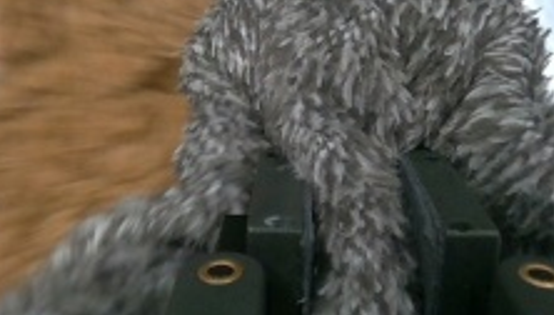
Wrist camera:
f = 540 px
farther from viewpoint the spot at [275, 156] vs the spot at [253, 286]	the spot at [275, 156]
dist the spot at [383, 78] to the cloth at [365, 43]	1 cm
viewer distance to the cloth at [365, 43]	10 cm
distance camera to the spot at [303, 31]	11 cm
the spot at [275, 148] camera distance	10 cm
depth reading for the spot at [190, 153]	10 cm
